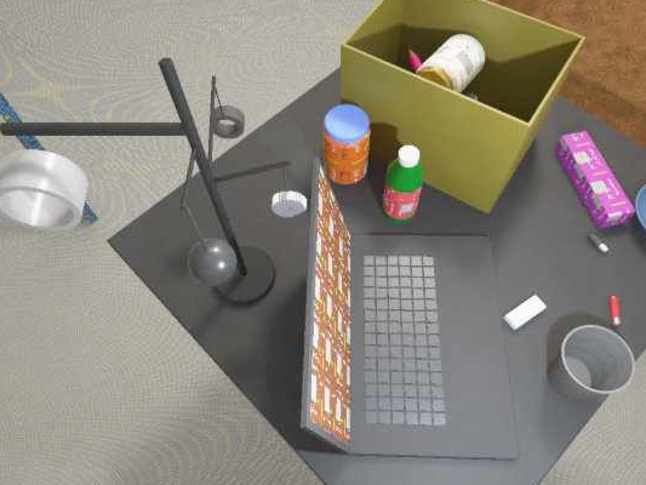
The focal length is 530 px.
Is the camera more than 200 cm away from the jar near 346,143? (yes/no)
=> no
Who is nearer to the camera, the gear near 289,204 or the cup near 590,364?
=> the gear
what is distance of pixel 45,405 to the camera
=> 169.8 cm
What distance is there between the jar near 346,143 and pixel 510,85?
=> 32.0 cm
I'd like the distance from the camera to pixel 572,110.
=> 101.0 cm
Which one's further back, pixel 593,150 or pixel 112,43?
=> pixel 112,43
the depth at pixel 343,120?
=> 84.9 cm
